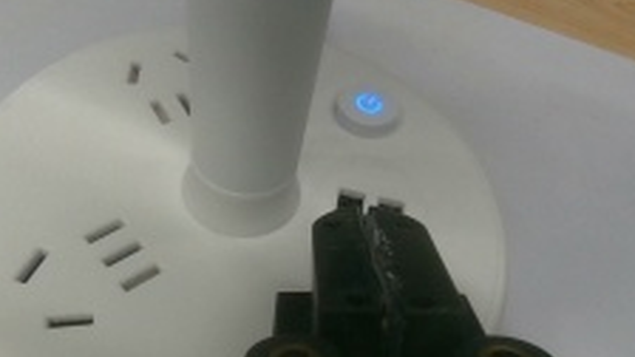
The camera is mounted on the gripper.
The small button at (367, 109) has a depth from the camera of 14.9 cm.
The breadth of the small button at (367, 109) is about 1.6 cm.
